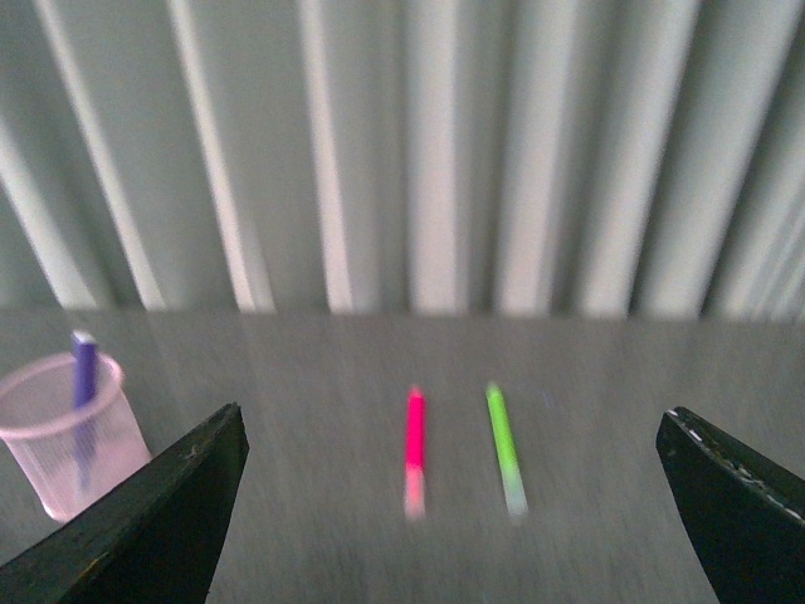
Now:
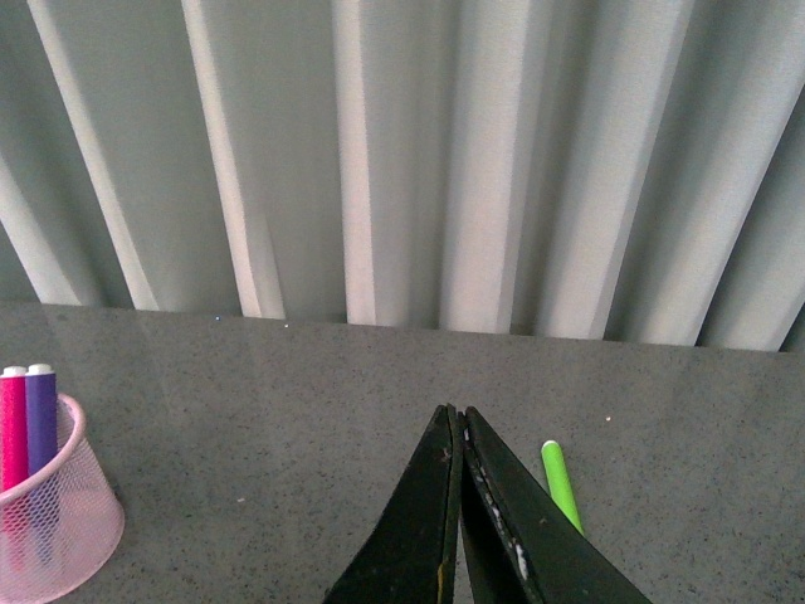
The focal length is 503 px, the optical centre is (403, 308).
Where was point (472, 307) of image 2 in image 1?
[433, 289]
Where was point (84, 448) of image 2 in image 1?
[121, 400]
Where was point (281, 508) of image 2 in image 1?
[275, 449]
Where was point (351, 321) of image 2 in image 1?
[331, 306]
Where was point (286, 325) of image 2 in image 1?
[275, 313]
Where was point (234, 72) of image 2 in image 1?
[223, 101]
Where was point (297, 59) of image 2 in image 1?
[275, 87]
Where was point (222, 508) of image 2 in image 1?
hidden
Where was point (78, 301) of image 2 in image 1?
[94, 301]
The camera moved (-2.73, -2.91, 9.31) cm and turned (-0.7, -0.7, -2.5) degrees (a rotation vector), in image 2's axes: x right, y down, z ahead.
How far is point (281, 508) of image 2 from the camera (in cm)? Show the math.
In image 1: (275, 449)
Lens distortion: small
Corrected for the turn = (275, 449) rotated by (0.7, 0.7, 2.5) degrees = (276, 436)
Disparity in y = 436 - 508 = -72 px
Pixels from centre = 436 - 308 = 128 px
Depth = (focal length * move down - pixels from centre * move ahead) / disparity = (503 * (-2.91) - 128 * 9.31) / (-72) = (-1463.73 - 1191.68) / (-72) = -2655.41 / (-72) = 36.9 cm
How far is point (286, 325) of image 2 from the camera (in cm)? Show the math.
In image 1: (275, 313)
Lens distortion: small
Corrected for the turn = (275, 313) rotated by (0.7, 0.7, 2.5) degrees = (282, 301)
Disparity in y = 301 - 325 = -24 px
Pixels from centre = 301 - 308 = -7 px
Depth = (focal length * move down - pixels from centre * move ahead) / disparity = (503 * (-2.91) - (-7) * 9.31) / (-24) = (-1463.73 - (-65.17)) / (-24) = -1398.56 / (-24) = 58.3 cm
